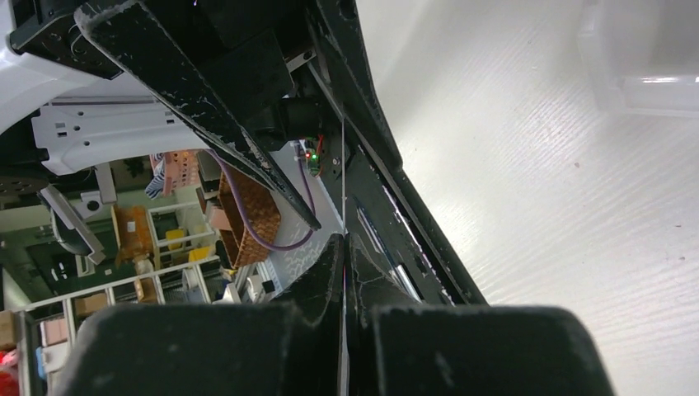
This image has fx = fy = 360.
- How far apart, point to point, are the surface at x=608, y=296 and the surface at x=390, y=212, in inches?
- ~9.6 in
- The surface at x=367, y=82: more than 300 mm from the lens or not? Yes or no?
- No
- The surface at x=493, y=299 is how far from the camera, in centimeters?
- ~35.2 cm
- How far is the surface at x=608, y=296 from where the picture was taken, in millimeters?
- ~265 mm
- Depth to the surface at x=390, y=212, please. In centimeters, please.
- ~45.4 cm
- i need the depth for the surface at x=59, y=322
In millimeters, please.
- ~3633 mm
